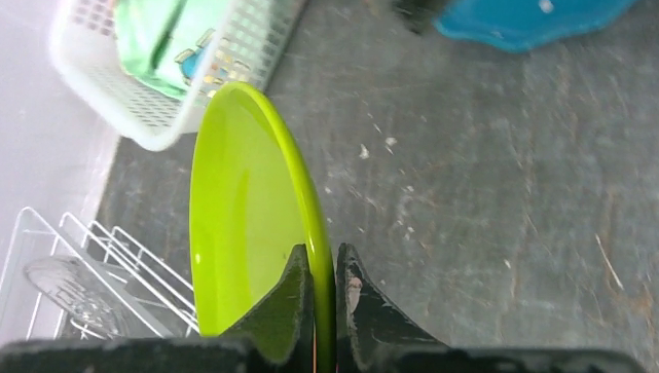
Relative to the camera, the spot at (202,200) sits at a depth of 22.3 centimetres.
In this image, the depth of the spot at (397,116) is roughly 35.6 centimetres.
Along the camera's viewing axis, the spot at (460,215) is 31.9 centimetres out.
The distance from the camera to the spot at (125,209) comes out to 54.9 centimetres.
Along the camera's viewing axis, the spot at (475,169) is 31.7 centimetres out.
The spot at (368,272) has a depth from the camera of 35.5 centimetres.
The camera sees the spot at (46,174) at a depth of 55.4 centimetres.
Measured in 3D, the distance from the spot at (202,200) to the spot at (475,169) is 19.4 centimetres.
